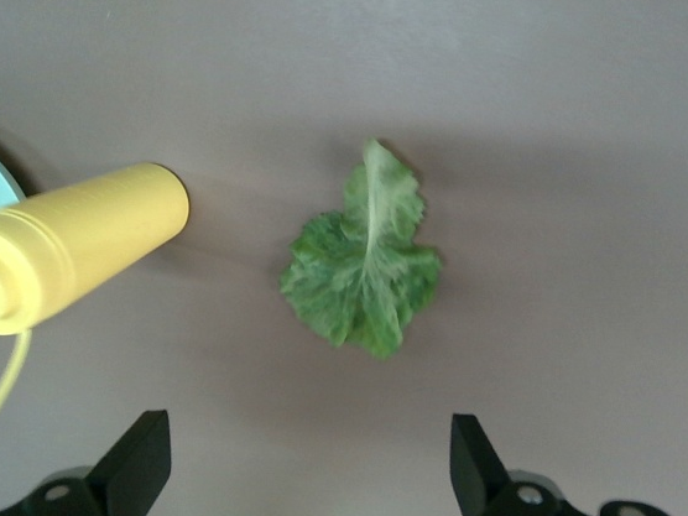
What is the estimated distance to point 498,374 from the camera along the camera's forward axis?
39.6 centimetres

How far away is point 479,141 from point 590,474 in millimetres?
308

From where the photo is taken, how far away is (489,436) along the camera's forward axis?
419 mm

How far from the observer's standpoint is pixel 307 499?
48.0 centimetres

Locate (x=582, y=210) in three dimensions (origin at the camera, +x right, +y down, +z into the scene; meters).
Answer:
(0.170, -0.034, 0.338)

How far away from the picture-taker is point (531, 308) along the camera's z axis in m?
0.37

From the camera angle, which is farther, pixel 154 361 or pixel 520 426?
pixel 154 361

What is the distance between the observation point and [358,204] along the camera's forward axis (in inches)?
13.87

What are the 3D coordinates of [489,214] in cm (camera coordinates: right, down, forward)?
(10.7, -3.2, 35.0)

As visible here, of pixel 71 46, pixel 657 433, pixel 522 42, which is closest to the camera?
pixel 522 42

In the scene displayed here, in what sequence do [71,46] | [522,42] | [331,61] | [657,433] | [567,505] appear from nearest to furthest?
[567,505]
[522,42]
[331,61]
[71,46]
[657,433]

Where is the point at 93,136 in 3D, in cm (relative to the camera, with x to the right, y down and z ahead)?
(-19.9, -9.6, 37.8)

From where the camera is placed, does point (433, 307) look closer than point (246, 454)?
Yes

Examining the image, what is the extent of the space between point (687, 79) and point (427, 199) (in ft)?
0.59

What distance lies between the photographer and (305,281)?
383 millimetres

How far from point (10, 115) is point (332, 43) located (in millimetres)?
269

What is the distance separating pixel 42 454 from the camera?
0.52m

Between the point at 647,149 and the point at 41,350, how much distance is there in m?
0.55

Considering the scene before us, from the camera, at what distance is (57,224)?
0.26 meters

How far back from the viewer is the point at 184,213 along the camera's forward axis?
0.38 meters

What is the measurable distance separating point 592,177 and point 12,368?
541 millimetres

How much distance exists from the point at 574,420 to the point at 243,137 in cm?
35.4

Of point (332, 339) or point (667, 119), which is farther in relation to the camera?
point (332, 339)
